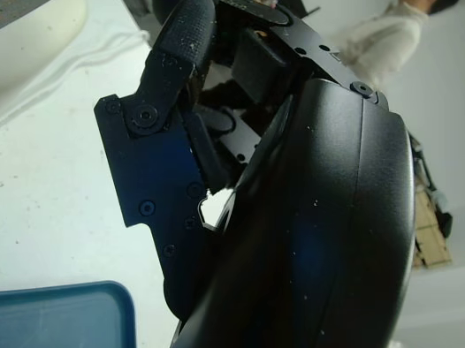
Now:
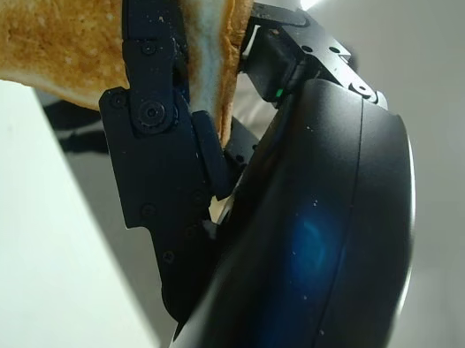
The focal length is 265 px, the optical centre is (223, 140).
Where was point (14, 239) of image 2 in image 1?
hidden
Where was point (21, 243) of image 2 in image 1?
hidden
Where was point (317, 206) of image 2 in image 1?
on the gripper
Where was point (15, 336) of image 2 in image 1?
hidden
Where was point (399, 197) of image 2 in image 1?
on the gripper
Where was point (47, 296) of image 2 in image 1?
hidden
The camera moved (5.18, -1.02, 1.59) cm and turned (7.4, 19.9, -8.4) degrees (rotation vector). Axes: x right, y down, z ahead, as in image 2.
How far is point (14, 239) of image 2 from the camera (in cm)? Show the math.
In image 1: hidden, so can't triangulate
Depth: about 35.1 cm
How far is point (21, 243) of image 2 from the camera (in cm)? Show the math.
In image 1: hidden, so can't triangulate
Depth: about 36.1 cm
